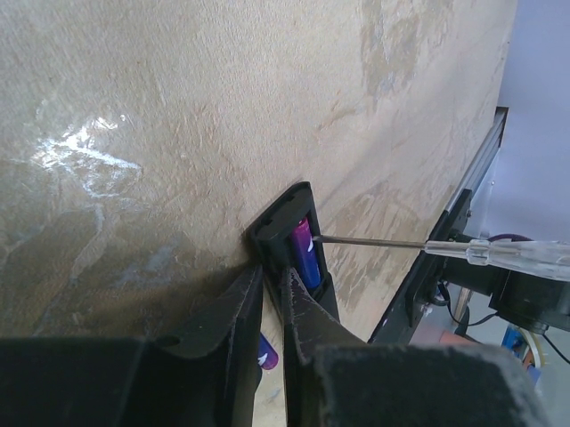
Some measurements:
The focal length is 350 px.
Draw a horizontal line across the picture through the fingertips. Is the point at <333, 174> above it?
Yep.
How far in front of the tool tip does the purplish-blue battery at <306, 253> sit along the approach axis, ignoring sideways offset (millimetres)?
13 mm.
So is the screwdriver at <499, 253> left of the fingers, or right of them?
Right.
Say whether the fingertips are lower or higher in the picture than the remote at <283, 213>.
Lower.
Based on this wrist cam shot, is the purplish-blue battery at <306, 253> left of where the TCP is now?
Nope.
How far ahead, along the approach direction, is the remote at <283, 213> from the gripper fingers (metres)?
0.019 m.
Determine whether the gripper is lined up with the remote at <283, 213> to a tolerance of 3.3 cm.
Yep.
